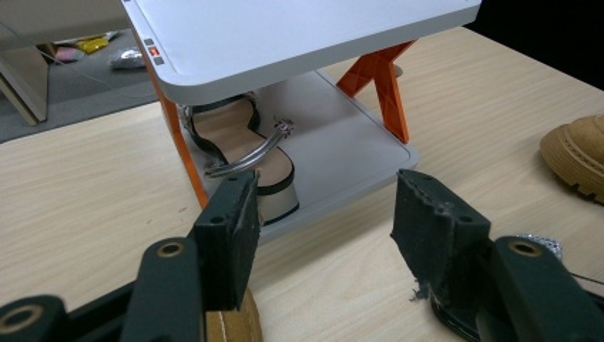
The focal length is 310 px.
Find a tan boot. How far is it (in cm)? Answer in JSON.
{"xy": [573, 143], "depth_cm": 31.0}
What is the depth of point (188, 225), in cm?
30.2
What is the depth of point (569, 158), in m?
0.31
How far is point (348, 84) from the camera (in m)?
0.43
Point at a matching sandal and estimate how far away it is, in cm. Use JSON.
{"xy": [221, 123], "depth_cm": 36.8}
